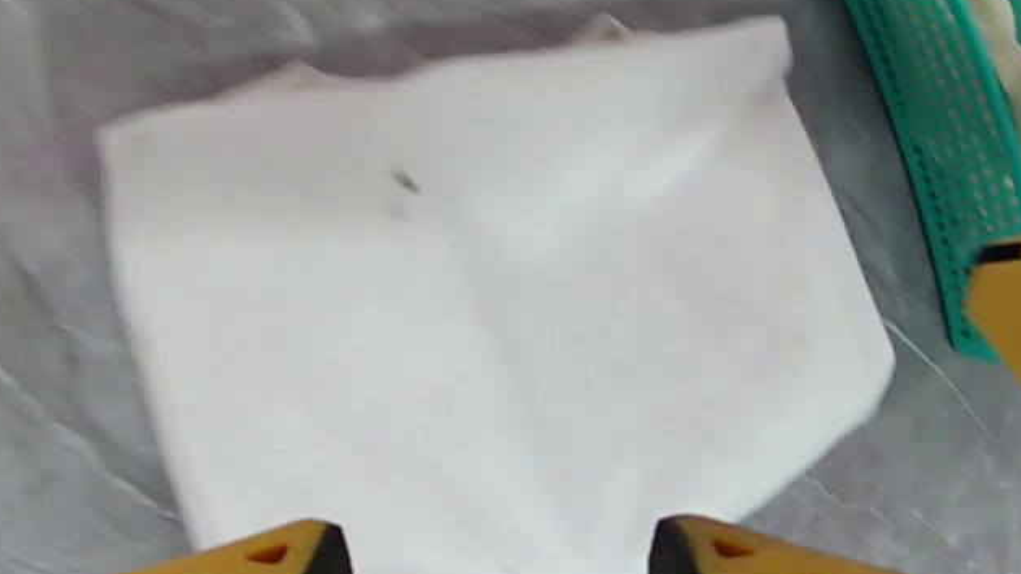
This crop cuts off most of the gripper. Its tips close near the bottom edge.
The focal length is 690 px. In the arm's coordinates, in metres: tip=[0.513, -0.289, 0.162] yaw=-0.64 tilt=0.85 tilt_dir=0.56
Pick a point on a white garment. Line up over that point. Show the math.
White garment: pixel (490, 313)
Going straight down, the gripper lands at: (356, 473)
Gap right in the picture ~ 0.042 m
Gap up in the picture ~ 0.054 m
Picture right, in the arm's axes = (cos(yaw), sin(yaw)) = (cos(-0.64), sin(-0.64)) = (0.802, -0.597)
Picture up, in the arm's axes = (-sin(yaw), cos(yaw)) = (0.597, 0.802)
Move = gap right * picture right + gap up * picture up = 0.042 * (0.802, -0.597) + 0.054 * (0.597, 0.802) = (0.066, 0.018) m
Target = tip + move = (0.513, -0.289) + (0.066, 0.018) = (0.579, -0.271) m
Distance to move = sqrt(0.066**2 + 0.018**2) = 0.068 m
Lined up to begin with (within 0.02 m)? 0.068 >= 0.02, so no
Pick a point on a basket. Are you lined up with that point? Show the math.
Basket: pixel (950, 112)
Going straight down, the gripper lands at: (356, 473)
Gap right in the picture ~ 0.336 m
Gap up in the picture ~ 0.179 m
Picture right, in the arm's axes = (cos(yaw), sin(yaw)) = (cos(-0.64), sin(-0.64)) = (0.802, -0.597)
Picture up, in the arm's axes = (-sin(yaw), cos(yaw)) = (0.597, 0.802)
Move = gap right * picture right + gap up * picture up = 0.336 * (0.802, -0.597) + 0.179 * (0.597, 0.802) = (0.376, -0.057) m
Target = tip + move = (0.513, -0.289) + (0.376, -0.057) = (0.889, -0.346) m
Distance to move = sqrt(0.376**2 + (-0.057)**2) = 0.380 m
Lined up (within 0.02 m)? 0.380 >= 0.02, so no
